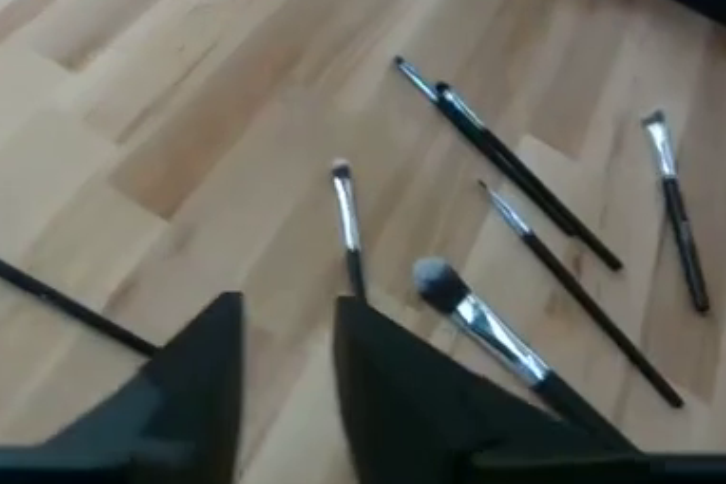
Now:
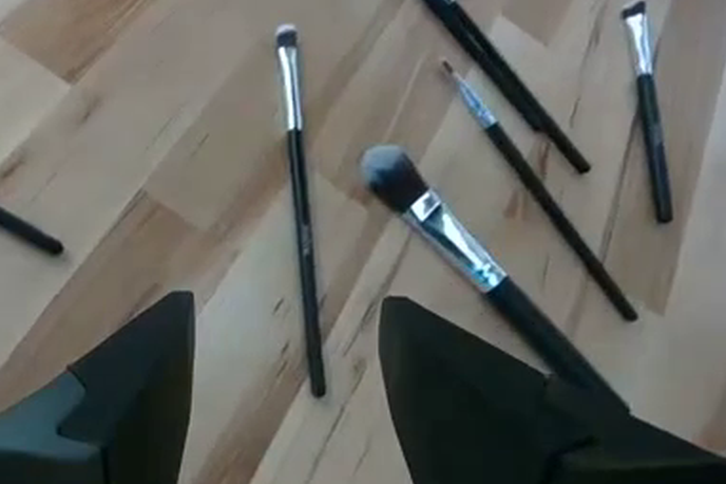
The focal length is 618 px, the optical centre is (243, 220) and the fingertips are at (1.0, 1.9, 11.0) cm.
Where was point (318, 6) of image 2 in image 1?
[366, 142]
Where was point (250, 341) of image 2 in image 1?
[326, 431]
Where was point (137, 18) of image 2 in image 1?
[217, 163]
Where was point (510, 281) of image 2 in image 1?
[553, 373]
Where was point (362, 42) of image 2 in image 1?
[405, 169]
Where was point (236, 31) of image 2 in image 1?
[298, 168]
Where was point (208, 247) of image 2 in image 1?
[286, 352]
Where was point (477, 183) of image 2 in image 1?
[517, 285]
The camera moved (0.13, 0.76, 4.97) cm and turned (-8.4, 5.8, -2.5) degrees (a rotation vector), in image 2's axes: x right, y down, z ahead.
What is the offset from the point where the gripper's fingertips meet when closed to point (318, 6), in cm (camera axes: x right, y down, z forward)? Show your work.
Same point in image 1: (366, 142)
Lens distortion: small
Without the rotation = (366, 142) rotated by (8.4, -5.8, 2.5) degrees = (310, 54)
Disparity in y = 54 - 6 = 48 px
Pixels from centre = 54 - 220 = -166 px
Depth = (focal length * move down - pixels from centre * move ahead) / disparity = (618 * 0.76 - (-166) * 4.97) / 48 = (469.68 - (-825.02)) / 48 = 1294.7 / 48 = 27.0 cm
Right of the camera = (x - centre x) * depth / focal length = (318 - 243) * 27.0 / 618 = 3.3 cm
Down from the camera = (y - centre y) * depth / focal length = (6 - 220) * 27.0 / 618 = -9.3 cm
Offset = (right, down, depth) - fingertips = (3.3, -9.3, 27.0) - (1.0, 1.9, 11.0) = (2.3, -11.2, 16.0) cm
Would the fingertips close on that exact spot? no
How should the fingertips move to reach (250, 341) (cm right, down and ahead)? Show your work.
Same point in image 1: (326, 431)
Lens distortion: small
Without the rotation = (326, 431) rotated by (8.4, -5.8, 2.5) degrees = (254, 335)
Disparity in y = 335 - 341 = -6 px, too small to triangulate
Depth by eye ~ 21.9 cm
Right of the camera = (x - centre x) * depth / focal length = (250 - 243) * 21.9 / 618 = 0.2 cm
Down from the camera = (y - centre y) * depth / focal length = (341 - 220) * 21.9 / 618 = 4.3 cm
Offset = (right, down, depth) - fingertips = (0.2, 4.3, 21.9) - (1.0, 1.9, 11.0) = (-0.8, 2.4, 10.9) cm
Would the fingertips close on that exact spot? no
